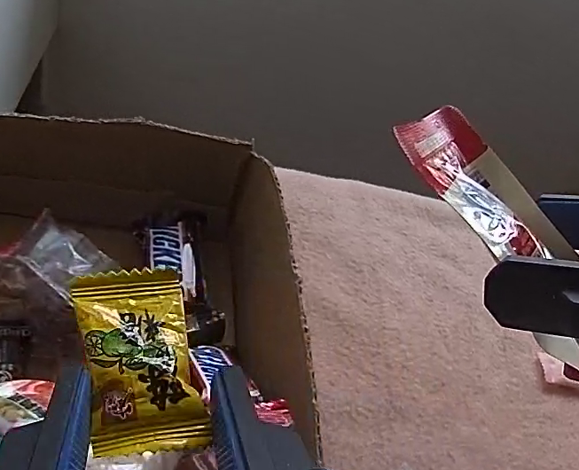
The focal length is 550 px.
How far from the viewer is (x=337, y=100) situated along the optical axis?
0.818 m

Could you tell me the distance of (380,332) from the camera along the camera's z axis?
0.950 feet

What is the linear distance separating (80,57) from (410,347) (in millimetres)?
635

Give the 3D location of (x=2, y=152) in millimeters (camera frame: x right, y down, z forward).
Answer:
(-139, -42, 239)

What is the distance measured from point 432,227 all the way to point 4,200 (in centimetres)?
27.1

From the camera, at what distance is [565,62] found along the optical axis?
0.806 meters

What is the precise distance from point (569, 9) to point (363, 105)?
389 mm

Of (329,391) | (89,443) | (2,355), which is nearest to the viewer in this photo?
(89,443)

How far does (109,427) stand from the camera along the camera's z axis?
0.110 metres

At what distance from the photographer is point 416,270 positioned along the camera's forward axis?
333 millimetres

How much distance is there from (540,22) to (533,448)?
0.704 m

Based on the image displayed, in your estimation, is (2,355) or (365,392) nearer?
(2,355)

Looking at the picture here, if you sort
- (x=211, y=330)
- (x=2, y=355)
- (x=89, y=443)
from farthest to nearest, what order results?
(x=211, y=330), (x=2, y=355), (x=89, y=443)

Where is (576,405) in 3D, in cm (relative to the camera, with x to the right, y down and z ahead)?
(18.9, 10.3, 30.1)

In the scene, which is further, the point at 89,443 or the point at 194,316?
the point at 194,316

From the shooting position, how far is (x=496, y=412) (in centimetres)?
27.8

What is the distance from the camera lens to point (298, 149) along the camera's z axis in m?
0.875

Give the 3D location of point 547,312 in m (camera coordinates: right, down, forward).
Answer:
(0.063, 0.018, 0.120)

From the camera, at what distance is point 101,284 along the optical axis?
0.129 m

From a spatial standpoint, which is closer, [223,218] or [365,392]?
[365,392]

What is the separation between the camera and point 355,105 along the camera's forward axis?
82.8cm

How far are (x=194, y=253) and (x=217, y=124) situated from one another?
60.2 cm

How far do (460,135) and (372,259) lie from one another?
14.3 centimetres
